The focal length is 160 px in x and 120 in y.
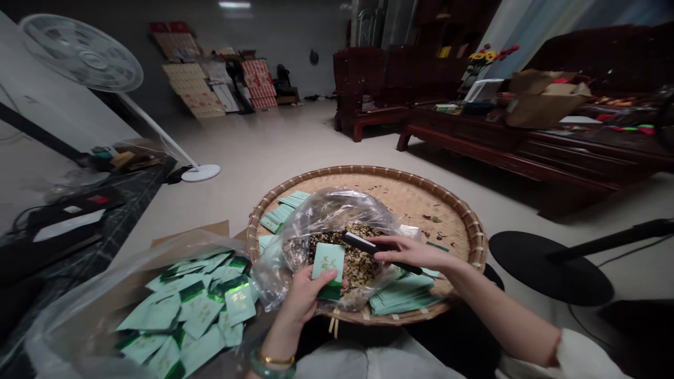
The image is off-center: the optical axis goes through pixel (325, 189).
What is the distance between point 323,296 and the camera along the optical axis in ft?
0.954

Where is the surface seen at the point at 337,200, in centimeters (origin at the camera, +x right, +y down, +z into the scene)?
(3.9, 4.6, 52.4)

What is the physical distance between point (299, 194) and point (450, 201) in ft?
1.820

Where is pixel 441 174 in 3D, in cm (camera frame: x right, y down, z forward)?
(111.7, -19.0, 157.2)

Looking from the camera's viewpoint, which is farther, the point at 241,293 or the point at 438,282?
the point at 241,293

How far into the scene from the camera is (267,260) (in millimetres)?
377

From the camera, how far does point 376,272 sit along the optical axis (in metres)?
0.384

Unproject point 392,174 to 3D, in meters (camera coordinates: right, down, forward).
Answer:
(0.292, -0.082, 0.710)

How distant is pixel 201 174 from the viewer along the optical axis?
1.635 metres

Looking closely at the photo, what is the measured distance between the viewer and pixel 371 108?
1.821m

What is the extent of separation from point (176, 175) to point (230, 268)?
1.784m

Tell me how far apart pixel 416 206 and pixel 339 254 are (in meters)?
0.428

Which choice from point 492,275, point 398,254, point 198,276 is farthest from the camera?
point 198,276

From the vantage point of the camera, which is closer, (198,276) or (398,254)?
(398,254)

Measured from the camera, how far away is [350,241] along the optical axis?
0.309 meters

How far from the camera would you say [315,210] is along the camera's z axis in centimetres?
49.5

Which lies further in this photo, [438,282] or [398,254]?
[438,282]

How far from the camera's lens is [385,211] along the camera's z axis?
0.440 m

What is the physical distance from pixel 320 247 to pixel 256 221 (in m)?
0.323

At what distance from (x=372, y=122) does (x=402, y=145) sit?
20.80 inches

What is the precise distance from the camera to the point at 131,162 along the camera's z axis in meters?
1.635

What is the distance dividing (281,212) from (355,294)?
1.233 feet

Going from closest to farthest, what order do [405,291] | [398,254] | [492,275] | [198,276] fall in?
[398,254] < [405,291] < [492,275] < [198,276]
